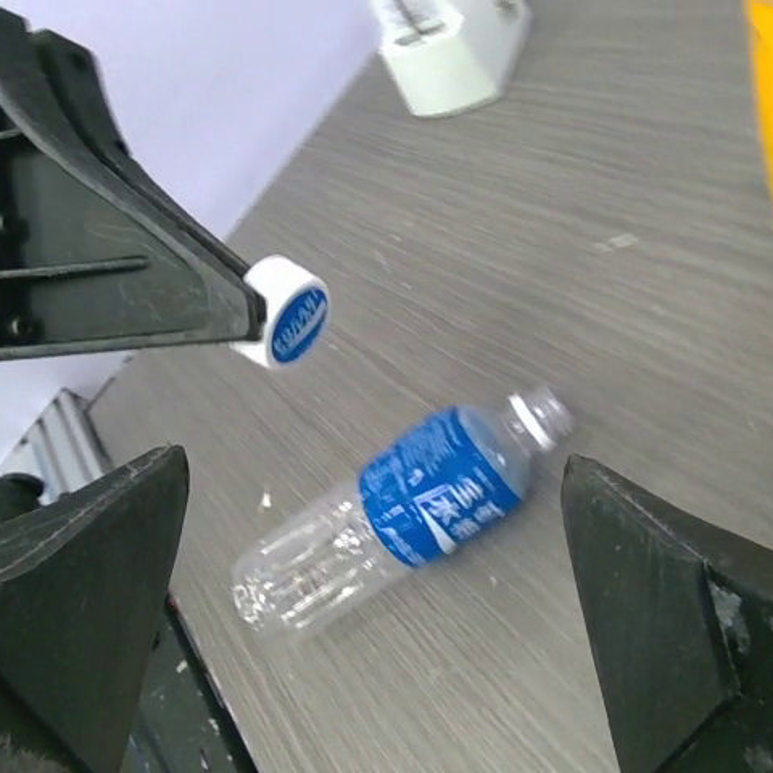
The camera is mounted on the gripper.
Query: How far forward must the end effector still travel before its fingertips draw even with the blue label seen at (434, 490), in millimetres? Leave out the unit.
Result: 97
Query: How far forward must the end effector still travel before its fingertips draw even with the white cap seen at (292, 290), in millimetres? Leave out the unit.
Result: 61
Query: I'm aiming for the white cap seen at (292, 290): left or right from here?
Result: left
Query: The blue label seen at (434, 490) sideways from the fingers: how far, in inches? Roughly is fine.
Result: 1 right
